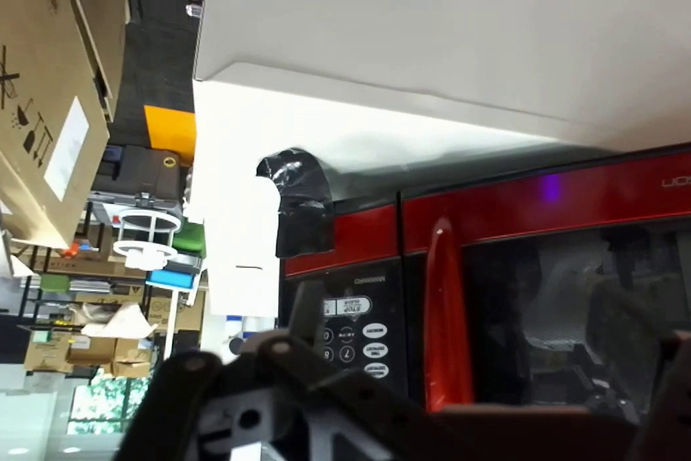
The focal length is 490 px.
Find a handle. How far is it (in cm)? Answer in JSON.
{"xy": [445, 319], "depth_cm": 28.3}
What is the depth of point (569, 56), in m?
0.349
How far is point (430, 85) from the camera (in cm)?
30.4
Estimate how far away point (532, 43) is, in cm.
33.9
